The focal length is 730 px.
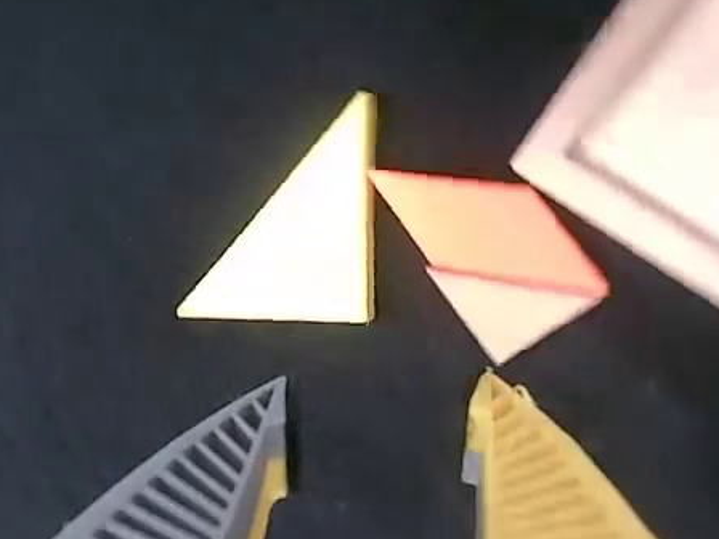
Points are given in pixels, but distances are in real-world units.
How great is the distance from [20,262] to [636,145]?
0.221 meters

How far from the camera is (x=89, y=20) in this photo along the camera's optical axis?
0.255m

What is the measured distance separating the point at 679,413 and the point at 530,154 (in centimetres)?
8.1

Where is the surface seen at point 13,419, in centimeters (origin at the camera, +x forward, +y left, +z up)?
(28.8, 13.9, -6.0)

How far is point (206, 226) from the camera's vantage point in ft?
0.813

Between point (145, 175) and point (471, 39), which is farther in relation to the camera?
point (145, 175)

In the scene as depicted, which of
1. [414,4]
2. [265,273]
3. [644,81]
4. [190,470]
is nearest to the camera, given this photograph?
[190,470]

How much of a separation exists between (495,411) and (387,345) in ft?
0.351

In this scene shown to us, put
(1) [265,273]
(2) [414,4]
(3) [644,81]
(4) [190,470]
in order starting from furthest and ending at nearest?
(1) [265,273] > (2) [414,4] > (3) [644,81] > (4) [190,470]

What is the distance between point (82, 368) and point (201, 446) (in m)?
0.184

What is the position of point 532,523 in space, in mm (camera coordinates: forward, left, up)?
(95, -22, -33)

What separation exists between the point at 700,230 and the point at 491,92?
0.219ft

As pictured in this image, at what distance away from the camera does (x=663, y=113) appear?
0.635ft

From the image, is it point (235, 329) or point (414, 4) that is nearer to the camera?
point (414, 4)

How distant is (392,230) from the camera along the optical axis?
225mm

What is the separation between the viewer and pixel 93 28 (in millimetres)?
254

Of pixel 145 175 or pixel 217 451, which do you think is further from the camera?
pixel 145 175

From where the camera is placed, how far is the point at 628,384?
20.5 centimetres

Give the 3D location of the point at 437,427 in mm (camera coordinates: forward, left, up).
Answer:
(227, -24, -49)

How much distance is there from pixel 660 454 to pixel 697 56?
0.347ft

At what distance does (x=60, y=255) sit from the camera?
0.888 feet

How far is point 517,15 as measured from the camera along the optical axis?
0.206 meters

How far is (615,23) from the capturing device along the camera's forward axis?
19.7 centimetres
